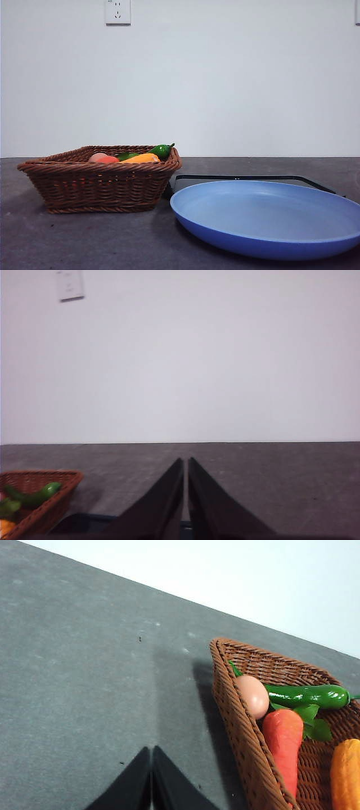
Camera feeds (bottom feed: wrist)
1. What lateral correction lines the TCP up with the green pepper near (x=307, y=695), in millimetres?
For the green pepper near (x=307, y=695): 199 mm right.
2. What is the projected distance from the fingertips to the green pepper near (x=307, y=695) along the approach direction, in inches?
Looks like 10.0 in.
